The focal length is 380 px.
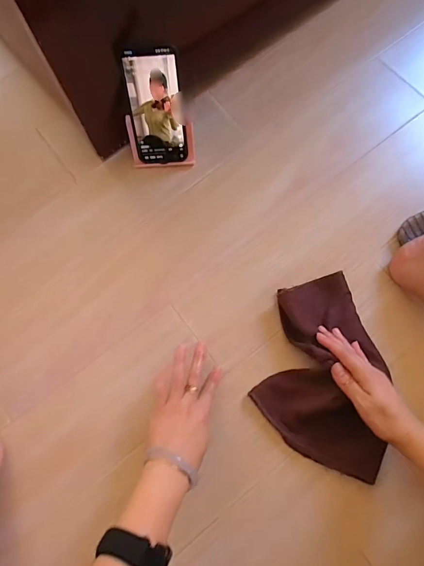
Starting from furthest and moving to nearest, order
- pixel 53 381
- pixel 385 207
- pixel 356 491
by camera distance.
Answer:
pixel 385 207
pixel 53 381
pixel 356 491

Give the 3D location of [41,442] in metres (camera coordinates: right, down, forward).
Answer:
(-0.225, 0.210, 0.498)

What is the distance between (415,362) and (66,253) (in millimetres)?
521

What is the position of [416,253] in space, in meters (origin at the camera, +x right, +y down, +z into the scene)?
(0.276, -0.039, 0.508)

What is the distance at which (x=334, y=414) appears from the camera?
462mm

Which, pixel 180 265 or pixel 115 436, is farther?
pixel 180 265

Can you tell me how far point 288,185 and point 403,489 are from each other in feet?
1.46

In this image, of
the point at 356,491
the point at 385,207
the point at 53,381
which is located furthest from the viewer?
the point at 385,207

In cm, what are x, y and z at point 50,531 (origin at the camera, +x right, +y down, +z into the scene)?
(-19.8, 30.6, 46.4)

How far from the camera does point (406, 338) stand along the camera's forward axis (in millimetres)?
527

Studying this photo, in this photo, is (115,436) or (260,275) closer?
(115,436)

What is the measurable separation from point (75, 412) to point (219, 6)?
654mm

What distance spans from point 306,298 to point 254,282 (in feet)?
0.26

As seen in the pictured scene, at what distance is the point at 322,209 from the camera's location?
58.8 centimetres

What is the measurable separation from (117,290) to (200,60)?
40.1 centimetres

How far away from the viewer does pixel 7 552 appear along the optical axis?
45.4 cm

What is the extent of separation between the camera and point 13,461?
488 millimetres

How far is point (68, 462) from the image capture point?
494 millimetres

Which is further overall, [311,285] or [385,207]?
[385,207]

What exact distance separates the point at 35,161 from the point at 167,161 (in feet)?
0.72

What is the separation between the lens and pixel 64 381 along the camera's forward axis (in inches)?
20.42

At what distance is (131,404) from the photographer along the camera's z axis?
0.52 m

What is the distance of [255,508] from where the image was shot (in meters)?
0.49
